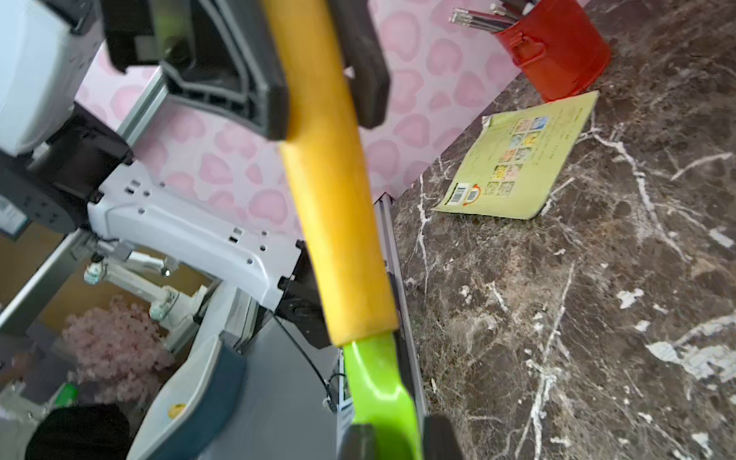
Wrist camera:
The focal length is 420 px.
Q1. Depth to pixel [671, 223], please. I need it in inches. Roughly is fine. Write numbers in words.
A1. Twelve inches

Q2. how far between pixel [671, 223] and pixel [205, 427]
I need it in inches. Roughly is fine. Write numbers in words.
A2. Twenty-eight inches

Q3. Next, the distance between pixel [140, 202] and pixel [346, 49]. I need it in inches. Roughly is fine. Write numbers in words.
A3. Fourteen inches

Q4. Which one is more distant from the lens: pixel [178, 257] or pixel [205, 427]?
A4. Pixel [205, 427]

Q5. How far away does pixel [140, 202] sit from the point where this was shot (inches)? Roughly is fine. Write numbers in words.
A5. Sixteen inches

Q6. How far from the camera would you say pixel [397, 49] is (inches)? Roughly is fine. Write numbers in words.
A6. Twenty-six inches

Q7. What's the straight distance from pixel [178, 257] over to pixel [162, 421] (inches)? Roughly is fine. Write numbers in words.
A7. Twenty-one inches

